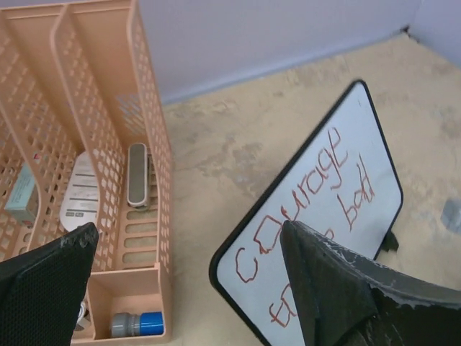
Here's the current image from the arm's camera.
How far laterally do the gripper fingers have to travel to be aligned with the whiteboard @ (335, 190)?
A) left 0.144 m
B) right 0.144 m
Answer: B
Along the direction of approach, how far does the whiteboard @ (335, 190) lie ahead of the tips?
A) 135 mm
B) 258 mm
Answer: A
